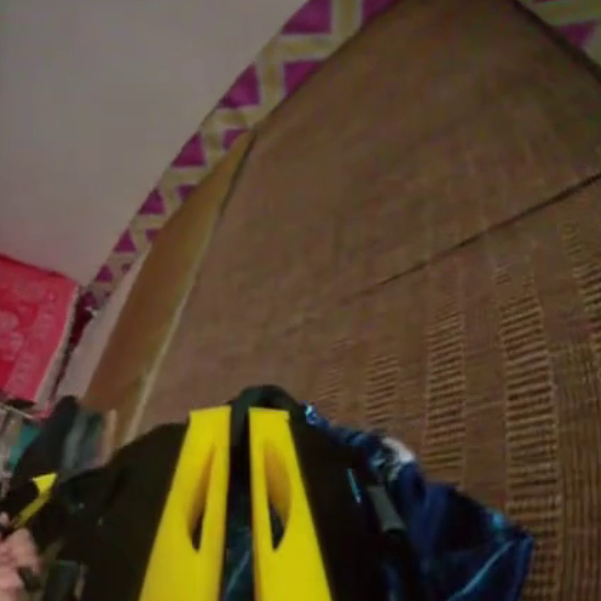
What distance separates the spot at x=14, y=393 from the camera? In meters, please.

about 2.6 metres

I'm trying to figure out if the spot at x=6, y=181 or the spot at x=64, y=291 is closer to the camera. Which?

the spot at x=6, y=181

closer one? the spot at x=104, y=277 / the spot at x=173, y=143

the spot at x=173, y=143

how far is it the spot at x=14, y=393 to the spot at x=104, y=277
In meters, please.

about 1.2 metres

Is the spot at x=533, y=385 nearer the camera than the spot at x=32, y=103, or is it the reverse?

the spot at x=533, y=385

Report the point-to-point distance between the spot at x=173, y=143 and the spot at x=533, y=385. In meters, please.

about 2.2 metres

